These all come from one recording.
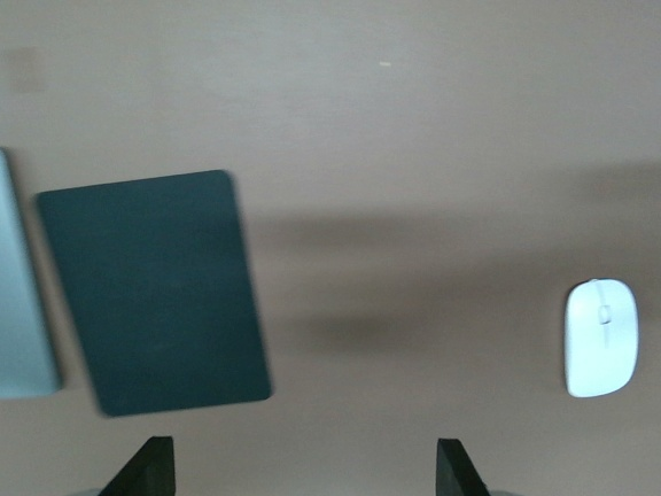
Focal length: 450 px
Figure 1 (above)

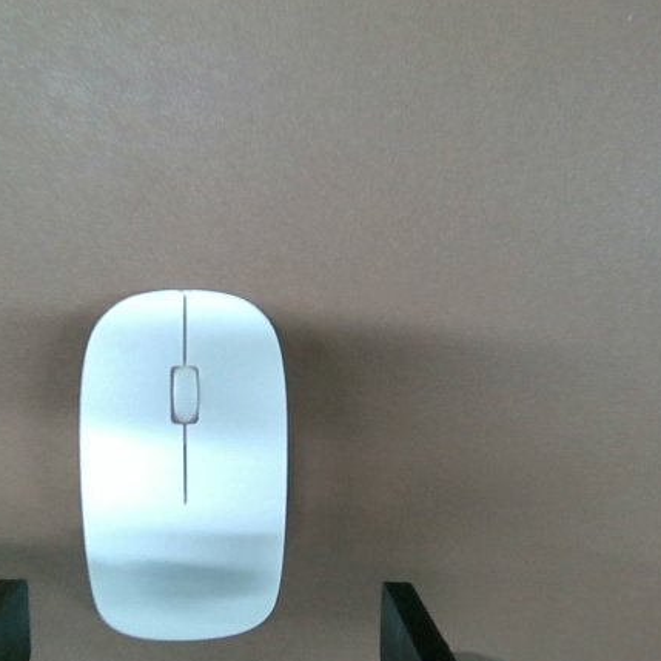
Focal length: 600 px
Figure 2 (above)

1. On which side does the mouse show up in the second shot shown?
left
